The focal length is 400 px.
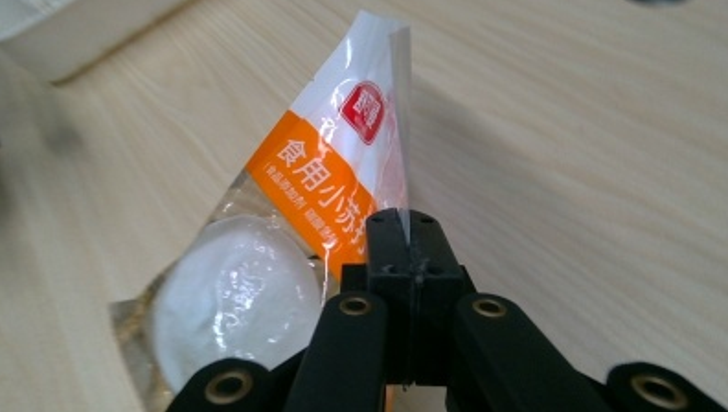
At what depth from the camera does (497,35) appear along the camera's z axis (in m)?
0.254

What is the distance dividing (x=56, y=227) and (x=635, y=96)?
0.354 metres

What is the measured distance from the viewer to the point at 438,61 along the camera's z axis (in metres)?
0.254

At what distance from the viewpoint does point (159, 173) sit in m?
0.258

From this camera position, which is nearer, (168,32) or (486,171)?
(486,171)

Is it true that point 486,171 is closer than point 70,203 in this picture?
Yes

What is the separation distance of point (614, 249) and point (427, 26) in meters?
0.183

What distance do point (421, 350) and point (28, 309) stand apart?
0.842 feet

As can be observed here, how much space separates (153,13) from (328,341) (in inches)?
14.80

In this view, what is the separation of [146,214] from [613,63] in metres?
0.287

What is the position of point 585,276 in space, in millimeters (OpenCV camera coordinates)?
(96, 31, 173)

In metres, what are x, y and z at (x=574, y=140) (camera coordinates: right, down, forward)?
(0.108, -0.034, 0.207)

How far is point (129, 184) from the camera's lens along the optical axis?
25.9 centimetres

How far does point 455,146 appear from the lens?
220 mm

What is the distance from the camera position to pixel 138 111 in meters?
0.295

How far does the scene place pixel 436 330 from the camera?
0.257 ft

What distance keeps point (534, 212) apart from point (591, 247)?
0.029m

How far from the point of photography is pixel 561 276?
17.5 centimetres

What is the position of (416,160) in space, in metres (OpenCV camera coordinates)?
(0.029, -0.025, 0.221)

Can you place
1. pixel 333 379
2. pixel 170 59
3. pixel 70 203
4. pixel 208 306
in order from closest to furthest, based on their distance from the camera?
pixel 333 379 < pixel 208 306 < pixel 70 203 < pixel 170 59

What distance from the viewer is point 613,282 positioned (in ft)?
0.558

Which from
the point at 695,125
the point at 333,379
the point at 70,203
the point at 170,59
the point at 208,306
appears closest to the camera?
the point at 333,379

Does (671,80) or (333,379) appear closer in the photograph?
(333,379)
